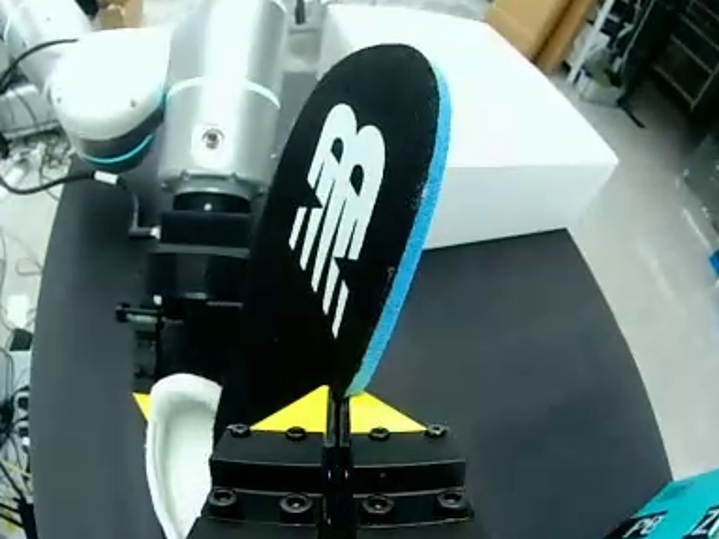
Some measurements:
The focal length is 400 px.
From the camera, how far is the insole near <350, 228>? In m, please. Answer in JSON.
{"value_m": 0.116}
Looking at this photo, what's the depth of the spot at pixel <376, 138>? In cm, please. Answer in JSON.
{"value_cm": 11.2}
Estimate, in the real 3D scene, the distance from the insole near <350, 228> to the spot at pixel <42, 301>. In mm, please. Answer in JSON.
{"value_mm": 410}
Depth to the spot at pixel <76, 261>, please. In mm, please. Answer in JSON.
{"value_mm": 369}
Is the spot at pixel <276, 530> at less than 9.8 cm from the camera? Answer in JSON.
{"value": true}
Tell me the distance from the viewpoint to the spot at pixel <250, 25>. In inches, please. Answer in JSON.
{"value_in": 10.7}
